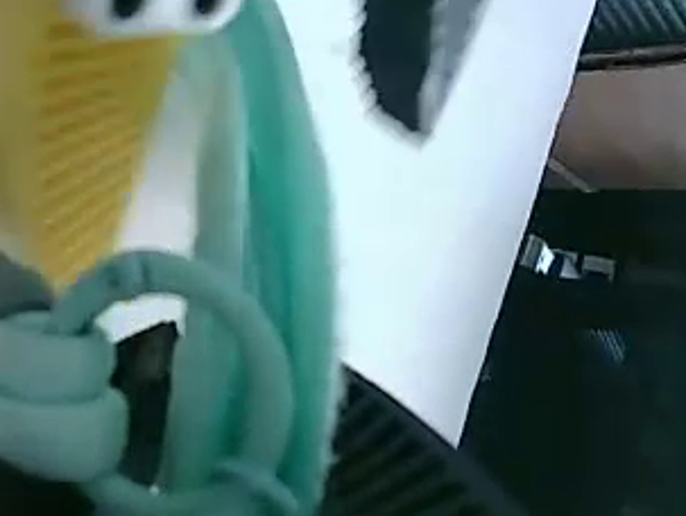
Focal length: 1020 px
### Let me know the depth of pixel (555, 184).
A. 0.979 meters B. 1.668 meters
B

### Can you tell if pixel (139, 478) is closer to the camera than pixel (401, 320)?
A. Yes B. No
A

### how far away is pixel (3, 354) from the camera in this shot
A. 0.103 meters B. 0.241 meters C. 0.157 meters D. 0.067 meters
A

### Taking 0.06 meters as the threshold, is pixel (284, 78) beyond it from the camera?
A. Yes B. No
A

